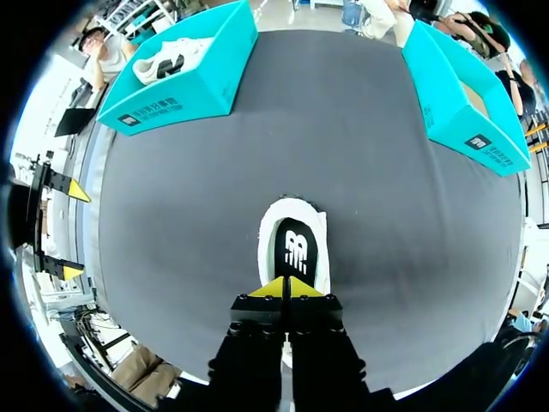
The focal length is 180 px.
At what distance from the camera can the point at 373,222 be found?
0.873 ft

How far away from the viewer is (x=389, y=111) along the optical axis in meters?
0.269

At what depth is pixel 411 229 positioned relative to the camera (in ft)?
0.846

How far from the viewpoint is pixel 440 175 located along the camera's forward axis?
0.832 ft

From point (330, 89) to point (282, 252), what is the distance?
1.003 ft

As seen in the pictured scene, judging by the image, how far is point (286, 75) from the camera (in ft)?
0.961

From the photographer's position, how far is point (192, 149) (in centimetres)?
30.5

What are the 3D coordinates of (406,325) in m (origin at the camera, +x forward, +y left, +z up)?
(0.247, -0.235, -0.228)

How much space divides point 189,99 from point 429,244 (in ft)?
1.648

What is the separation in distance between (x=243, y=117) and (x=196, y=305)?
1.237 ft

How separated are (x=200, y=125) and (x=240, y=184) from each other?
165 millimetres

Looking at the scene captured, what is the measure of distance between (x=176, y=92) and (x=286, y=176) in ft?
0.803

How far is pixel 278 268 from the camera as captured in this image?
24.0cm

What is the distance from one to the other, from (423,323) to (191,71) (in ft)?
1.978

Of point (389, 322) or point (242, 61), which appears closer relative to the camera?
point (389, 322)

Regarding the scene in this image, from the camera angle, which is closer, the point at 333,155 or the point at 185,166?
the point at 333,155

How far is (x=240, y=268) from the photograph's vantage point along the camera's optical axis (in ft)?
0.932

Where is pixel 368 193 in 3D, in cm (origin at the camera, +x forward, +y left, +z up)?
(26.9, -12.9, 2.8)

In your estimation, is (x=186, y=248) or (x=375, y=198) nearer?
(x=375, y=198)

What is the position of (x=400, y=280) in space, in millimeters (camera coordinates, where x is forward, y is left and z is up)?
(255, -196, -121)

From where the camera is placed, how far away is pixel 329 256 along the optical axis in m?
0.271
